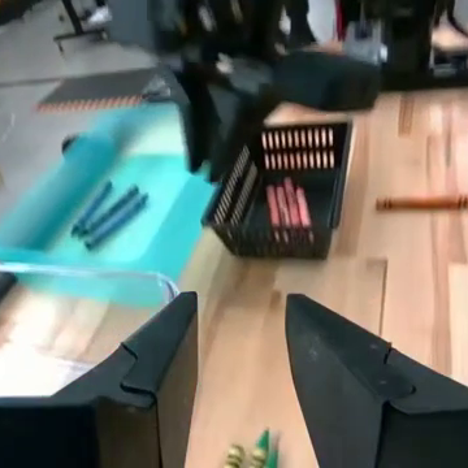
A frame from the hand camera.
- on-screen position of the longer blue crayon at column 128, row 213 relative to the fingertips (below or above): above
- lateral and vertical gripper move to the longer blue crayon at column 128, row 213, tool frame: 4 inches left; 3 inches down
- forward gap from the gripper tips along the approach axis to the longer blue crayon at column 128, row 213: 14 inches
